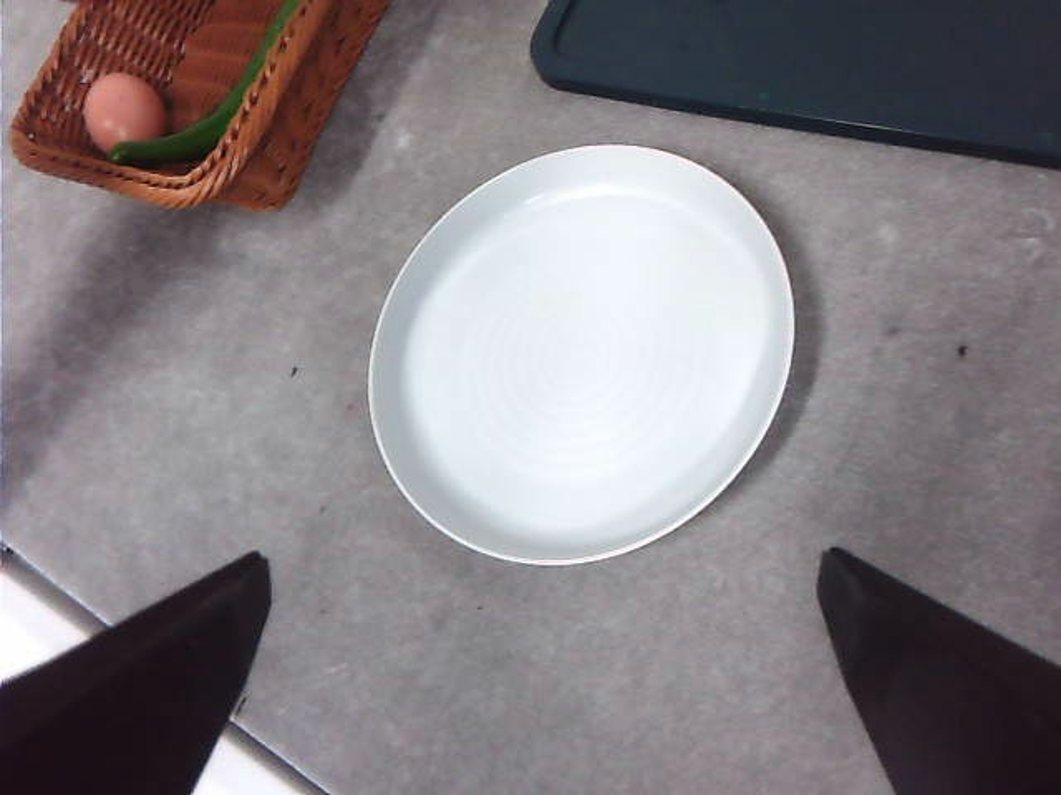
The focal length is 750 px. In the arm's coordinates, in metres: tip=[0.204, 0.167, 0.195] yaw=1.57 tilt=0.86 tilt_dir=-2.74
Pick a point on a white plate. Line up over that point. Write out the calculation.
White plate: at (581, 346)
Spot straight below the gripper: (743, 652)
Error right in the image ≈ -0.055 m
Error up in the image ≈ 0.127 m
Image right, in the arm's axes = (cos(yaw), sin(yaw)) = (cos(1.57), sin(1.57)) = (0.001, 1.000)
Image up, in the arm's axes = (-sin(yaw), cos(yaw)) = (-1.000, 0.001)
Move = error right × image right + error up × image up = -0.055 × (0.001, 1.000) + 0.127 × (-1.000, 0.001) = (-0.127, -0.055) m
New position = tip + move = (0.204, 0.167) + (-0.127, -0.055) = (0.077, 0.112) m
Length of the move = √((-0.127)² + (-0.055)²) = 0.138 m
Lined up before the move (within 0.02 m)? 0.138 ≥ 0.02, so no
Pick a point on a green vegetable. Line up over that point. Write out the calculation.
Green vegetable: at (208, 126)
Spot straight below the gripper: (743, 652)
Error right in the image ≈ -0.245 m
Error up in the image ≈ 0.270 m
Image right, in the arm's axes = (cos(yaw), sin(yaw)) = (cos(1.57), sin(1.57)) = (0.001, 1.000)
Image up, in the arm's axes = (-sin(yaw), cos(yaw)) = (-1.000, 0.001)
Move = error right × image right + error up × image up = -0.245 × (0.001, 1.000) + 0.270 × (-1.000, 0.001) = (-0.270, -0.245) m
New position = tip + move = (0.204, 0.167) + (-0.270, -0.245) = (-0.066, -0.078) m
Length of the move = √((-0.270)² + (-0.245)²) = 0.365 m
Lined up before the move (within 0.02 m)? 0.365 ≥ 0.02, so no
